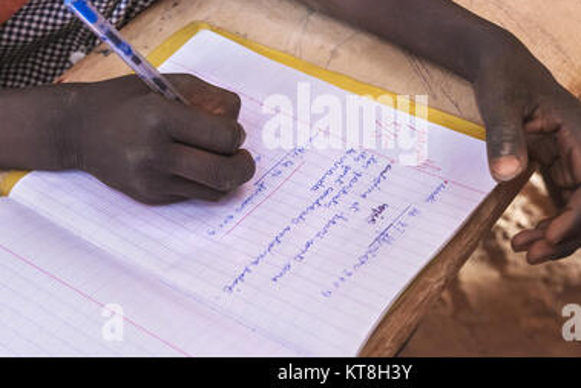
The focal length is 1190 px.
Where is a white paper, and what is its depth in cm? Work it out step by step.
Pixel: (282, 220)
Edge pixels: (11, 197), (457, 224)
Apparent size = √((457 - 11)² + (224 - 197)²) = 447 px
True size ≈ 26.4 cm
Depth = focal length · true size / apparent size = 1190 · 26.4 / 447 = 70.3 cm
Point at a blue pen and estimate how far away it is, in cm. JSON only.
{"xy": [121, 46], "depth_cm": 69.9}
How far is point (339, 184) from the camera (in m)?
0.720
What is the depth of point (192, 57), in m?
0.810
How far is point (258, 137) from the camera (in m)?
0.754
